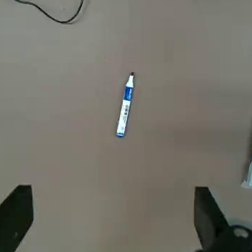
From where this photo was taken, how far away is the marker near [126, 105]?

Approximately 56.8 centimeters

